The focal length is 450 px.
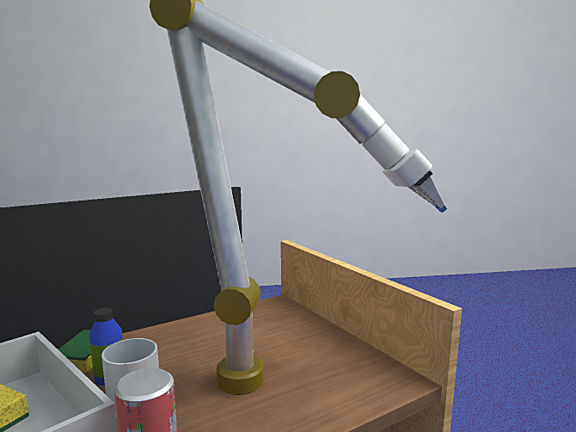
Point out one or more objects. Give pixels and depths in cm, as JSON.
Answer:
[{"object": "can", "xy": [146, 419], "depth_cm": 54.6}]

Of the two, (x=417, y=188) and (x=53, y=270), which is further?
(x=53, y=270)

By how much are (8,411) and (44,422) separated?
52 mm

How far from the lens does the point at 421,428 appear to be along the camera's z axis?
2.638 feet

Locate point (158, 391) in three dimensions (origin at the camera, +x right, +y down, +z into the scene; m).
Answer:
(-0.162, 0.218, 0.553)

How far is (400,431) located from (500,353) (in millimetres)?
1927

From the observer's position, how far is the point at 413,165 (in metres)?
0.594

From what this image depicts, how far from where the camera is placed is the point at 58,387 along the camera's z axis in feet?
2.380

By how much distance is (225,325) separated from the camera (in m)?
0.732

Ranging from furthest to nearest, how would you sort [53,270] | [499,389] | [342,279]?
[499,389], [53,270], [342,279]

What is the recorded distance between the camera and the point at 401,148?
625mm

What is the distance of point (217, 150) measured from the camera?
67.6cm

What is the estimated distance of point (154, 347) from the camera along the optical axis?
2.330 feet

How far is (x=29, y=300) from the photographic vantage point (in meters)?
1.080

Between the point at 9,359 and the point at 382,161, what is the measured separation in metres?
0.697

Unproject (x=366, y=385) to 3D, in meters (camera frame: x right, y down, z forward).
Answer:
(0.134, 0.288, 0.756)

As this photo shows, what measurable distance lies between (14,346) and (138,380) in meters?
0.328

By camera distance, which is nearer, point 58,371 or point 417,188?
point 417,188
